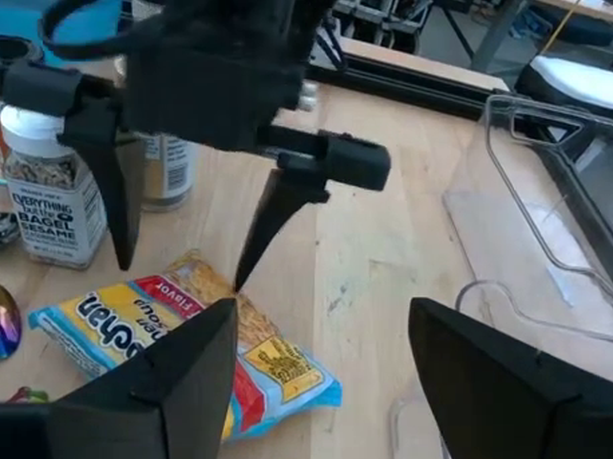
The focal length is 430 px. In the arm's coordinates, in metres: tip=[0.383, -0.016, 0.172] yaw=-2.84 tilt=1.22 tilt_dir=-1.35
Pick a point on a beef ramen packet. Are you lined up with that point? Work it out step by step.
Beef ramen packet: at (147, 316)
Where the gripper would land if lowered straight down: below the picture
Gap right in the picture ≈ -0.059 m
Gap up in the picture ≈ 0.081 m
Picture right, in the arm's axes = (cos(yaw), sin(yaw)) = (cos(-2.84), sin(-2.84)) = (-0.955, -0.297)
Picture up, in the arm's axes = (-sin(yaw), cos(yaw)) = (0.297, -0.955)
Move = gap right × picture right + gap up × picture up = -0.059 × (-0.955, -0.297) + 0.081 × (0.297, -0.955) = (0.080, -0.060) m
Goal = tip + move = (0.383, -0.016) + (0.080, -0.060) = (0.463, -0.076) m
Length of the move = √(0.080² + (-0.060)²) = 0.100 m
Lined up (within 0.02 m)? 0.100 ≥ 0.02, so no
